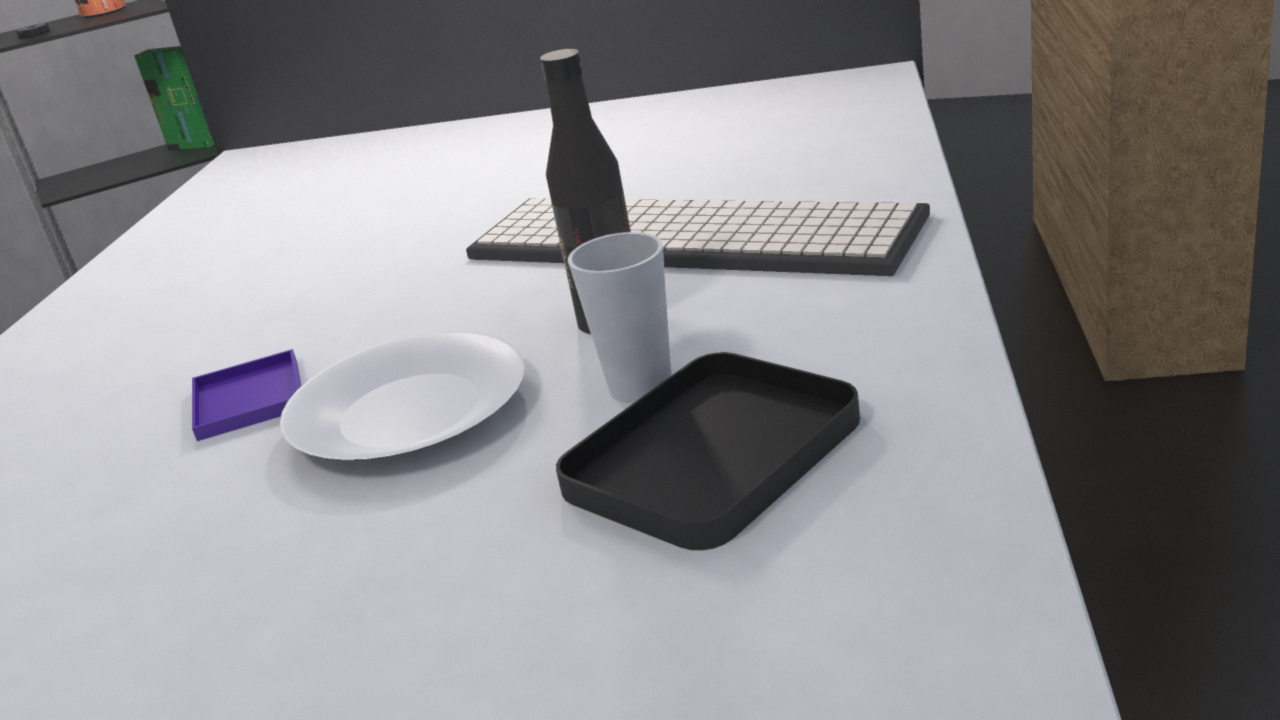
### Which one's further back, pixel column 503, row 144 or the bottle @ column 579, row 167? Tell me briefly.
Pixel column 503, row 144 is more distant.

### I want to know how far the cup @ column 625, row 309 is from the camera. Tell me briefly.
86.6 centimeters or so.

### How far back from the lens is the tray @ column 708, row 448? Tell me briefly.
83.4 centimeters from the camera.

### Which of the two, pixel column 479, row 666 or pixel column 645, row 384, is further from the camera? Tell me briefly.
Pixel column 645, row 384.

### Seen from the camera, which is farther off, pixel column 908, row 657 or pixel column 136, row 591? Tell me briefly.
Pixel column 136, row 591 is further.

